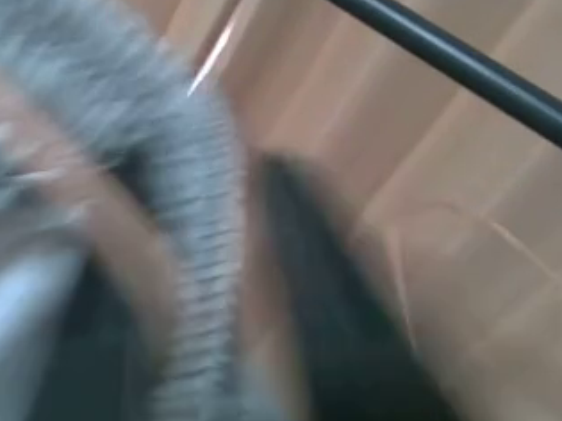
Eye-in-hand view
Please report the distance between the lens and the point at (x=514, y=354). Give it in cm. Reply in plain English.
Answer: The point at (x=514, y=354) lies at roughly 71.3 cm from the camera.
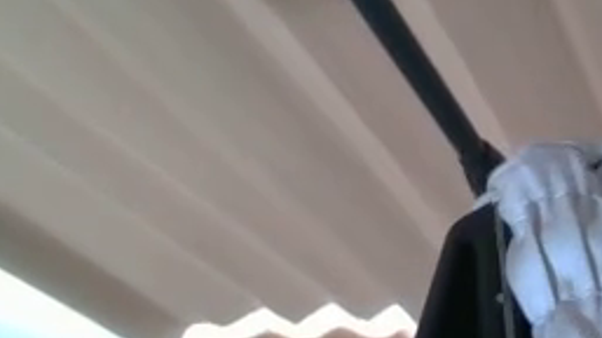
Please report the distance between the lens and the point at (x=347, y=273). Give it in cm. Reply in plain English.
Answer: The point at (x=347, y=273) lies at roughly 135.7 cm from the camera.
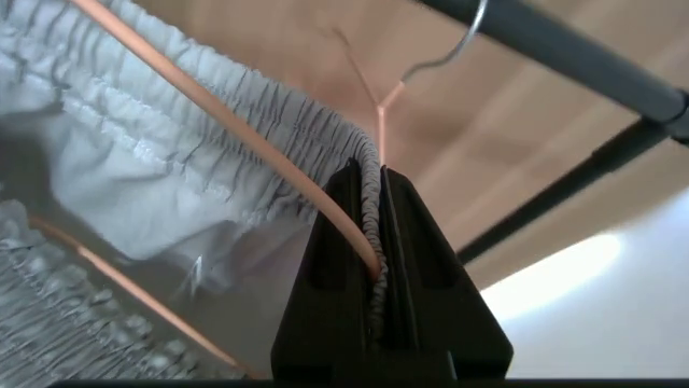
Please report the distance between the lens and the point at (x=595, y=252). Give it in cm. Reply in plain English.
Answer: The point at (x=595, y=252) lies at roughly 90.8 cm from the camera.
